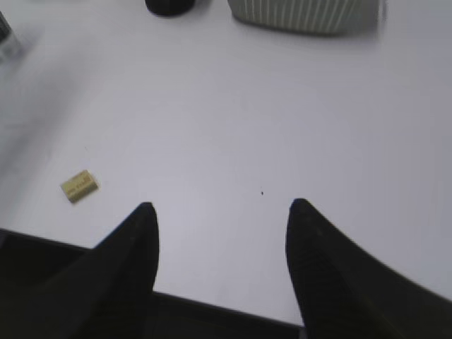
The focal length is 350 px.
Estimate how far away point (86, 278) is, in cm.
7.4
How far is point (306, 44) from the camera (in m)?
0.463
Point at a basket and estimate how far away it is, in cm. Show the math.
Location: (303, 14)
Edge pixels: (236, 17), (356, 17)
Apparent span = 356 - 236 = 120 px
Real span ≈ 15.6 cm
Distance from the camera = focal length * real span / apparent span = 350 * 15.6 / 120 = 45.5 cm
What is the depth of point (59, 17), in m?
0.505
